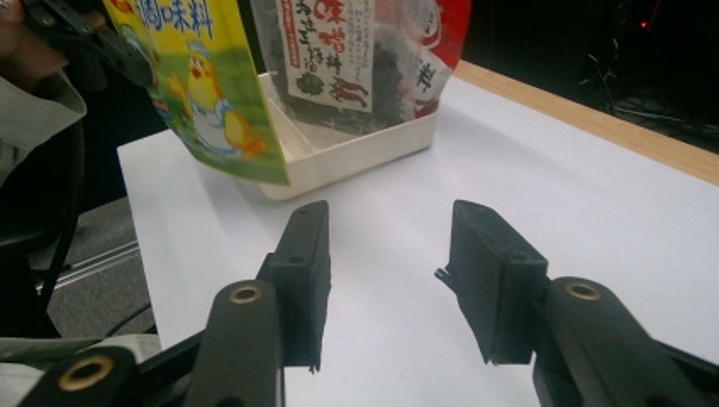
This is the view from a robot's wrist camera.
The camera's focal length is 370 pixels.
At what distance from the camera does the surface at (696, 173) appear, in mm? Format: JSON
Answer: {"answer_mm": 389}
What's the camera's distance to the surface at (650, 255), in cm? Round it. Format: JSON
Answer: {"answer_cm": 30}
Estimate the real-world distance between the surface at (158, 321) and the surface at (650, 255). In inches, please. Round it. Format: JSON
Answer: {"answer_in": 16}
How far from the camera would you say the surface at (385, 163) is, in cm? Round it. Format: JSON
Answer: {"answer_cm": 43}
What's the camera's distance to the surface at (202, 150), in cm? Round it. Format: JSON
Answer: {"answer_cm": 29}
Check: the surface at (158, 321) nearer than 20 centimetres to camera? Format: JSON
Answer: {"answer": false}
